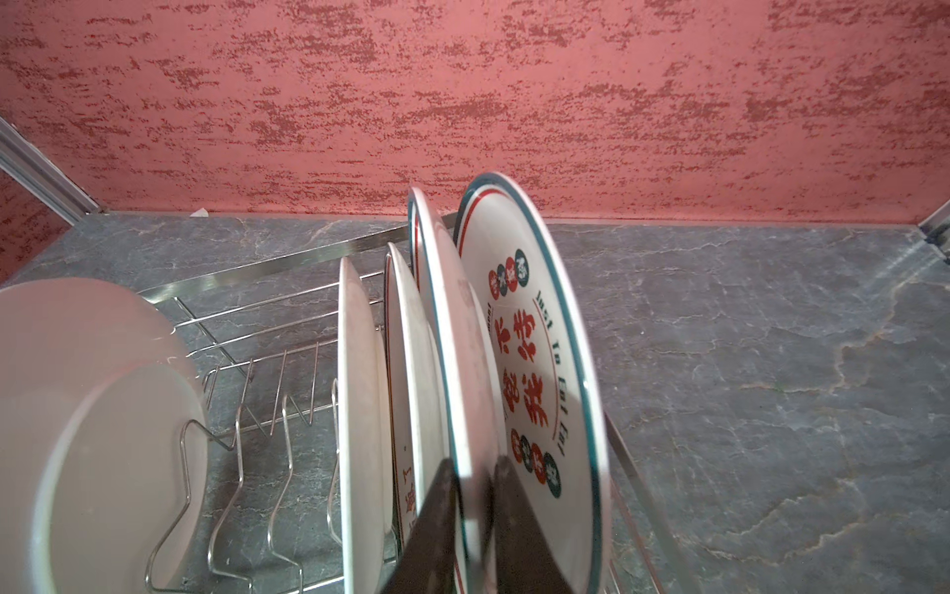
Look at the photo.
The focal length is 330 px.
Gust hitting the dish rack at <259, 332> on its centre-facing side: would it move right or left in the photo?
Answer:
left
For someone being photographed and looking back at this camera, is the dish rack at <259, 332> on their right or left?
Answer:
right
